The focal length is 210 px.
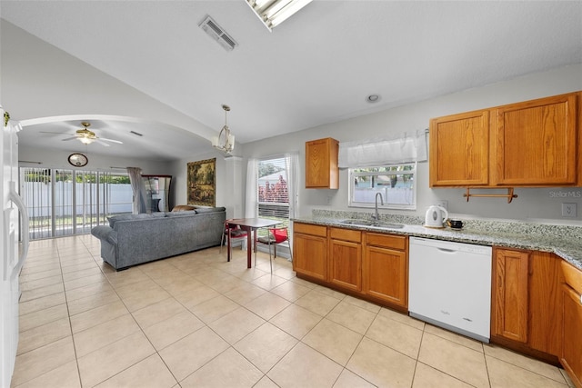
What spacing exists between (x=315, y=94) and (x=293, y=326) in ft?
8.78

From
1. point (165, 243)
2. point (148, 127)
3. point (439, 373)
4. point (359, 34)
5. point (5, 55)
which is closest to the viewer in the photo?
point (439, 373)

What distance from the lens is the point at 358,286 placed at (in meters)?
2.42

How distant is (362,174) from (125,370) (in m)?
3.12

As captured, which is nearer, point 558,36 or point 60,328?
point 558,36

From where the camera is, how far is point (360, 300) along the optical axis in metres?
2.45

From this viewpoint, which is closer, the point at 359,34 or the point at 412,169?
the point at 359,34

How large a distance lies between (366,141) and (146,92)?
11.3 feet

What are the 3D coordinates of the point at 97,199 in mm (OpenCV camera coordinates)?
(-5923, 167, 6375)

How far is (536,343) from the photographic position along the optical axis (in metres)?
1.55

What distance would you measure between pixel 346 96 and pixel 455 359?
2770 mm

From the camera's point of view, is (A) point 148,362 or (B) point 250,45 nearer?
(A) point 148,362

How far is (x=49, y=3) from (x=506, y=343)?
5147 mm

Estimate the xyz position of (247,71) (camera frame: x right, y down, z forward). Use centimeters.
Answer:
(-52, -147, 250)

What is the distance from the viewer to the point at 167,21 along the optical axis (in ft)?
6.75

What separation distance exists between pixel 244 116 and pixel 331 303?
310 cm

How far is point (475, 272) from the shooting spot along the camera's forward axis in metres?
1.74

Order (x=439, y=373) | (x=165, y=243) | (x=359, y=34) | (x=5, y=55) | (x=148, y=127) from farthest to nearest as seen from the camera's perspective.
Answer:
(x=148, y=127) > (x=165, y=243) > (x=5, y=55) > (x=359, y=34) > (x=439, y=373)

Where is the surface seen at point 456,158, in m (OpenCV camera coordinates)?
(1.65, -0.35, 2.07)

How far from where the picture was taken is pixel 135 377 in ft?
4.70

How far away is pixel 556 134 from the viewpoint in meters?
1.65

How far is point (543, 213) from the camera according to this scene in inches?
75.0

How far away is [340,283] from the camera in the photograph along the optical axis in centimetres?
258
